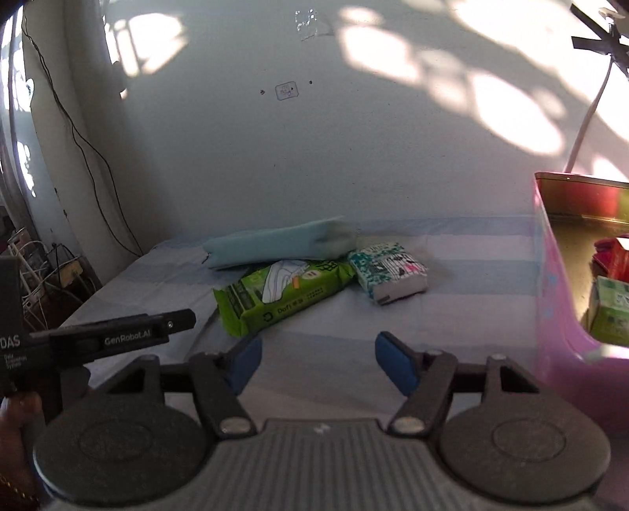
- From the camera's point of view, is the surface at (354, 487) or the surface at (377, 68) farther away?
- The surface at (377, 68)
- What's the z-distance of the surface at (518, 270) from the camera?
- About 242 millimeters
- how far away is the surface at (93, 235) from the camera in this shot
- About 582 millimeters
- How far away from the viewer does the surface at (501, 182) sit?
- About 335 millimeters
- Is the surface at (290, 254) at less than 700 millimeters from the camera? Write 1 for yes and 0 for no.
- 1
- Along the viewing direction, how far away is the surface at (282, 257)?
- About 317 millimeters
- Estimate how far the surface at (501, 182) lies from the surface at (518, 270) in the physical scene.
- About 161 millimeters
